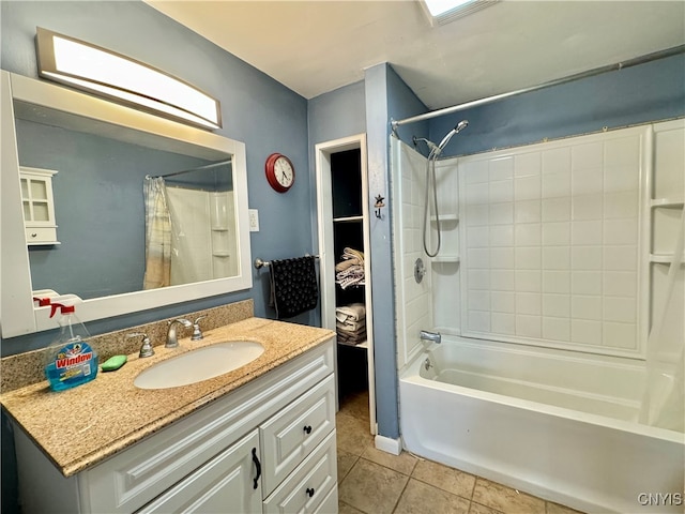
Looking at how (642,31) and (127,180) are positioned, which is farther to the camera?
(642,31)

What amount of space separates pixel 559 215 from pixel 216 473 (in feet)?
7.54

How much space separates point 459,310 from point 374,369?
93 cm

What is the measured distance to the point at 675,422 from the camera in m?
1.21

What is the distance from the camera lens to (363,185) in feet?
5.65

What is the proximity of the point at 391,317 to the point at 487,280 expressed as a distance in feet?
3.17

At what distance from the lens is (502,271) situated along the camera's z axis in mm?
2072

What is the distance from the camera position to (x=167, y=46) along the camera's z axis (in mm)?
1197

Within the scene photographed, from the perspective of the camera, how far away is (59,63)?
898 millimetres

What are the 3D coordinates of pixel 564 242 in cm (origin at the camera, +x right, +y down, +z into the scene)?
(149, -10, 188)

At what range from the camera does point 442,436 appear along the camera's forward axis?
1.57 meters

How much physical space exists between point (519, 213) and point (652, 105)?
870 millimetres

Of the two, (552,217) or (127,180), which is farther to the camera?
(552,217)

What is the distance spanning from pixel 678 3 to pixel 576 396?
2.11m

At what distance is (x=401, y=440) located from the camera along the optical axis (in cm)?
170

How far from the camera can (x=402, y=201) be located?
5.65ft

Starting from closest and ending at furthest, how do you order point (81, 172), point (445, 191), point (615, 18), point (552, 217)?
point (81, 172), point (615, 18), point (552, 217), point (445, 191)

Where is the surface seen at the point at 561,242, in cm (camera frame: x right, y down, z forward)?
(148, -10, 189)

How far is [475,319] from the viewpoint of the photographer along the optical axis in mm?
2188

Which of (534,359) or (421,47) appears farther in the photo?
(534,359)

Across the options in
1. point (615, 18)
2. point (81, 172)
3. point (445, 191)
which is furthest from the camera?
point (445, 191)

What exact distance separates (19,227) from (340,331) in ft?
5.41

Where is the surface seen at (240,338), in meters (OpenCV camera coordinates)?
(-0.45, 0.36, 1.23)
